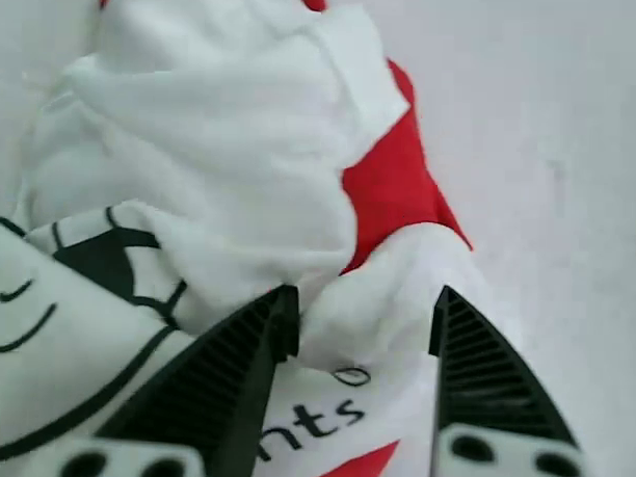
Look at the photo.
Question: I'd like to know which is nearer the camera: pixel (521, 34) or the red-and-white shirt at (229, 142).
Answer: The red-and-white shirt at (229, 142).

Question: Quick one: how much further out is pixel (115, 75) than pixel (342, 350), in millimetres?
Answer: ~27 mm.

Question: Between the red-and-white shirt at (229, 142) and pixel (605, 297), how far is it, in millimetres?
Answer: ~159 mm.

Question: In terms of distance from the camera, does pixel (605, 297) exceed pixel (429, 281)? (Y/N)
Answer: Y.

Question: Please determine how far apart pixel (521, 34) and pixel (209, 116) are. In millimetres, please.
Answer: ~125 mm.

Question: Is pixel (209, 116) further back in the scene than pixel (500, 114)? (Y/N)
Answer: N.

